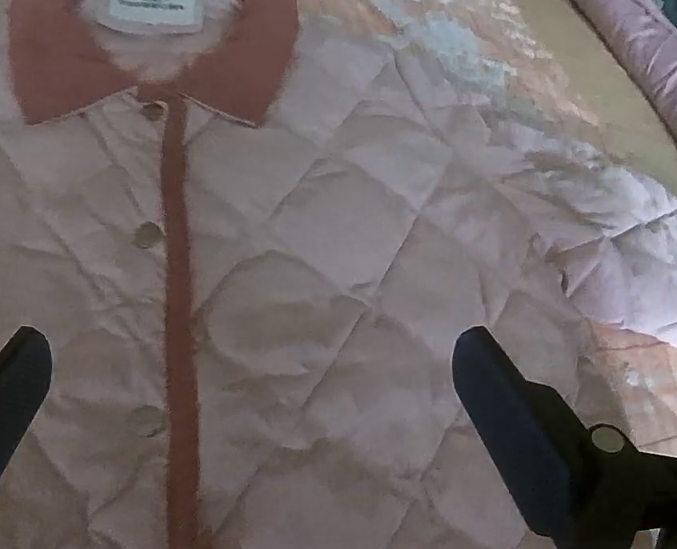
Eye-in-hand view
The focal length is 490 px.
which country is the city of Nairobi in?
Nairobi is in Kenya.

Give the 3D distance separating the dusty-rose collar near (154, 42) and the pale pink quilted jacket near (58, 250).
About 18.7 cm.

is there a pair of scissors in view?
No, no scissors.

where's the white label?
It's inside the neck opening, at the top of the garment.

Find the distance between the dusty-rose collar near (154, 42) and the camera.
Roughly 31.9 cm from the viewpoint.

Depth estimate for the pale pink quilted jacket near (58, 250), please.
Depth: 22.8 cm.

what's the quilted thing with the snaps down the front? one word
Jacket

